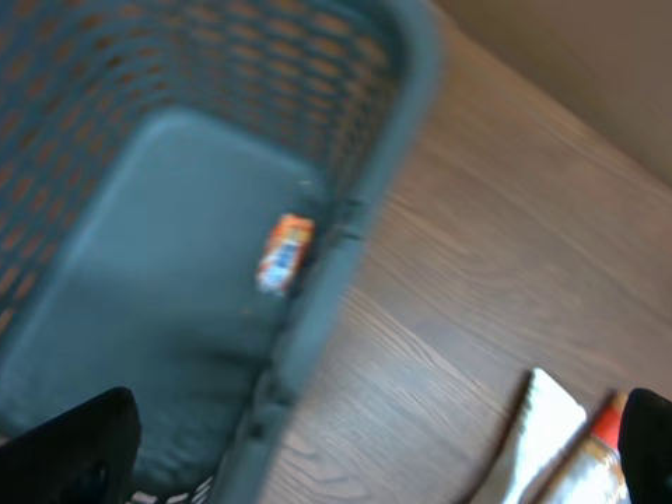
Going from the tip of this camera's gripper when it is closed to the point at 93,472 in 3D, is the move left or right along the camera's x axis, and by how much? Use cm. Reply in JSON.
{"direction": "left", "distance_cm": 5.1}

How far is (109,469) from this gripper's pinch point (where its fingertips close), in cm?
5.1

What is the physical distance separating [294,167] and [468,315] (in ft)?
0.854

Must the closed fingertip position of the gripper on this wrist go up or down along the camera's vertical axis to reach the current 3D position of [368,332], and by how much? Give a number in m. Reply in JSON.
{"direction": "down", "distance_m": 0.056}

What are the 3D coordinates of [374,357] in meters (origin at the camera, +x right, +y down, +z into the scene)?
(0.043, 0.116, 0.499)

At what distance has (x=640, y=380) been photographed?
0.516m

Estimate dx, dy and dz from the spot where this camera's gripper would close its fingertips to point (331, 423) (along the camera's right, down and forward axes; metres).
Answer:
(-0.011, 0.147, 0.385)

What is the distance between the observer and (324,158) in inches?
18.89

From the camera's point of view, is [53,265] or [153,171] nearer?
[53,265]

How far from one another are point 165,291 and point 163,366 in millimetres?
72

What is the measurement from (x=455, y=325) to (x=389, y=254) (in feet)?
0.367

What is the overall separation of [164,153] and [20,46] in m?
0.167

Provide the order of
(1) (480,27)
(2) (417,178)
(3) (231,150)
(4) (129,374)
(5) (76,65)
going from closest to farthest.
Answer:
(5) (76,65) < (4) (129,374) < (3) (231,150) < (2) (417,178) < (1) (480,27)

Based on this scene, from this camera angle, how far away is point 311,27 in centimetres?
31.7

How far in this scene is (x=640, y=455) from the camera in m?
0.075

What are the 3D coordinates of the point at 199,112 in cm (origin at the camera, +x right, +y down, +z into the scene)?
(-14.8, -15.2, 51.0)

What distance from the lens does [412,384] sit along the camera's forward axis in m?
0.496

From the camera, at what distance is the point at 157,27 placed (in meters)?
0.413

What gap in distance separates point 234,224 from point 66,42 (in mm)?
208

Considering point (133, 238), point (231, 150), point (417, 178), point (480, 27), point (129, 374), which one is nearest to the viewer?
point (129, 374)

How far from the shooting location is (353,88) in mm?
345

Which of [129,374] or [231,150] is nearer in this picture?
[129,374]

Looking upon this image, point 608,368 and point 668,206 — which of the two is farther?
point 668,206

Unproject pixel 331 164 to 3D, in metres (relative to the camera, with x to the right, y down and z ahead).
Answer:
(-0.004, -0.092, 0.481)

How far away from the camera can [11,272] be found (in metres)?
0.419

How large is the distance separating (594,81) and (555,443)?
0.437m

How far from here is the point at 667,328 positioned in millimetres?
535
